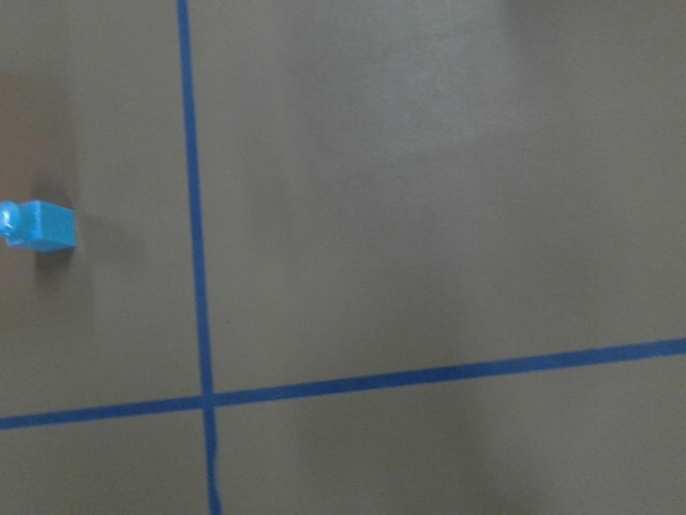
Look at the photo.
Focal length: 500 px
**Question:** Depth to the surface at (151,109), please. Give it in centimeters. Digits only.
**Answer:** 39.5

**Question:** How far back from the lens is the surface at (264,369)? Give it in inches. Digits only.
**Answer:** 13.9

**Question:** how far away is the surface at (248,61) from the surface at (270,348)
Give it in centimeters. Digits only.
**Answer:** 22.0

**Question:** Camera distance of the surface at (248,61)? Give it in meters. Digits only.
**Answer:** 0.385

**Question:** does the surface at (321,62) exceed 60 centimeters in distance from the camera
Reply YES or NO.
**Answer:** NO

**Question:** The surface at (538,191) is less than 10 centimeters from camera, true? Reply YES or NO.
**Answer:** NO

